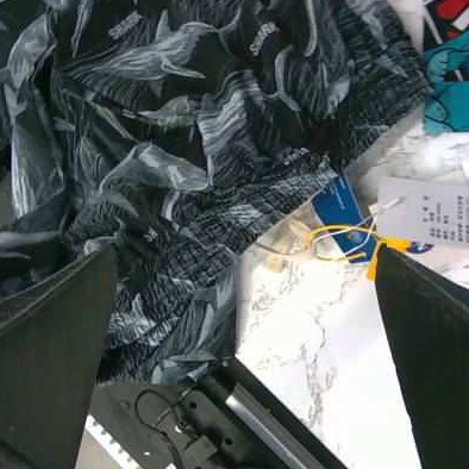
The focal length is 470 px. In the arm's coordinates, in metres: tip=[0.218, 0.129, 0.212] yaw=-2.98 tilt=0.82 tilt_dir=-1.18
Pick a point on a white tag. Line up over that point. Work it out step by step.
White tag: pixel (456, 218)
Going straight down, the gripper lands at: (313, 206)
Offset right in the image ≈ 0.097 m
Offset up in the image ≈ -0.007 m
Image right, in the arm's axes = (cos(yaw), sin(yaw)) = (cos(-2.98), sin(-2.98)) = (-0.987, -0.161)
Image up, in the arm's axes = (-sin(yaw), cos(yaw)) = (0.161, -0.987)
Move = offset right × image right + offset up × image up = 0.097 × (-0.987, -0.161) + (-0.007) × (0.161, -0.987) = (-0.097, -0.009) m
Goal = tip + move = (0.218, 0.129) + (-0.097, -0.009) = (0.121, 0.120) m
Length of the move = √((-0.097)² + (-0.009)²) = 0.097 m
Lined up to begin with (within 0.02 m)? 0.097 ≥ 0.02, so no
